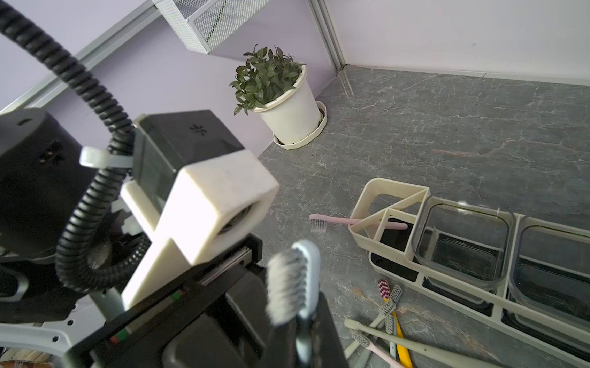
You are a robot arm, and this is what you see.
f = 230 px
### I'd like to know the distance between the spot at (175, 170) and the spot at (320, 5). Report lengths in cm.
Roughly 75.9 cm

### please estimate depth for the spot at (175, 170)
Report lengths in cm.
Roughly 7.0 cm

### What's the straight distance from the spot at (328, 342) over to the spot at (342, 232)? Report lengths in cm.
Roughly 35.1 cm

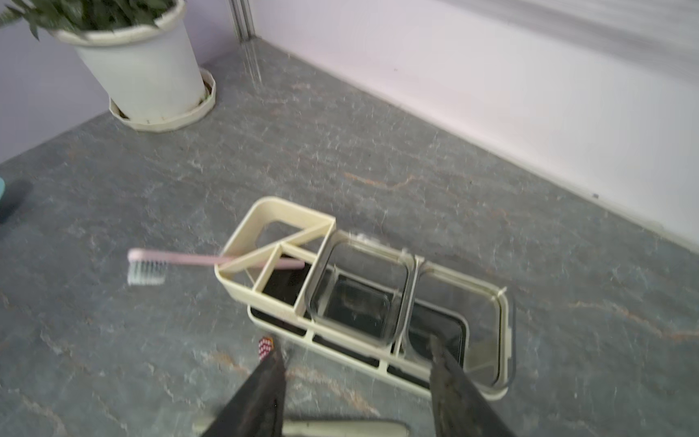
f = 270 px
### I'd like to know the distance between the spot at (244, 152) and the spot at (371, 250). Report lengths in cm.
Roughly 29.2 cm

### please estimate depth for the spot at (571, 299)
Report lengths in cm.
Roughly 33.2 cm

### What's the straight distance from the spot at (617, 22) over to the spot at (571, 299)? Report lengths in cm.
Roughly 30.5 cm

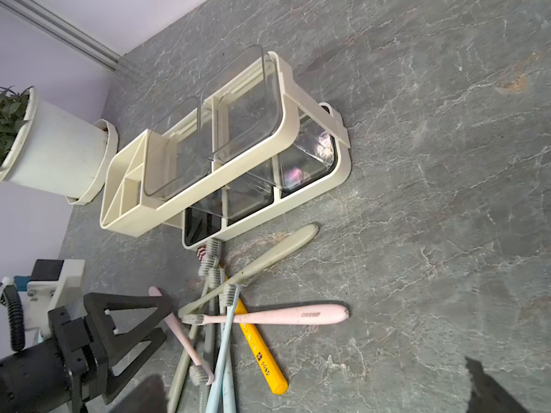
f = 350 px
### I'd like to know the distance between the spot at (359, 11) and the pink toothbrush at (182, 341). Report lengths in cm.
Roughly 38.5 cm

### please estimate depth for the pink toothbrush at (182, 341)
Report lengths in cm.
Roughly 39.0 cm

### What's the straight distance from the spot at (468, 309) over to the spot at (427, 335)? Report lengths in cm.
Roughly 3.3 cm

